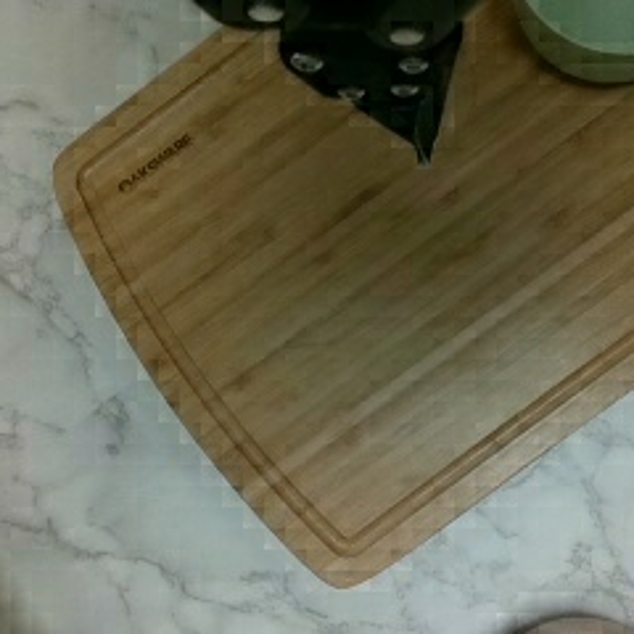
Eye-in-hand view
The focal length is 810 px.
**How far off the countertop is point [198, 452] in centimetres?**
0.0cm.

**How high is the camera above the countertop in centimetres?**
45.2cm.

